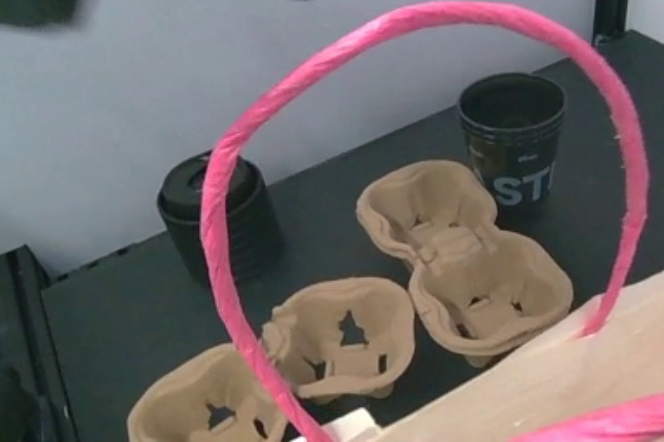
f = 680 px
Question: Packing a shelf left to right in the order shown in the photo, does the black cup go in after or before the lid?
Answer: After.

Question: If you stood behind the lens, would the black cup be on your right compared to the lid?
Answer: Yes.

